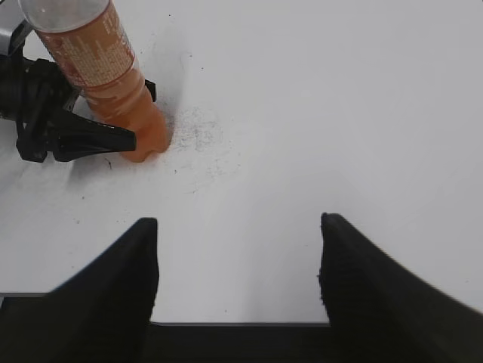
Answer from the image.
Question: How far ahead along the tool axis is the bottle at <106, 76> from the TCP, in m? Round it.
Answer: 0.20 m.

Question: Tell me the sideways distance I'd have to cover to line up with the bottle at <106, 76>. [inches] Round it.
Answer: 4 in to the left.

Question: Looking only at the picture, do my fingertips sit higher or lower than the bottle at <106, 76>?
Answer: Lower.

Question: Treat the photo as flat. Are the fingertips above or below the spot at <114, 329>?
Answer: Above.

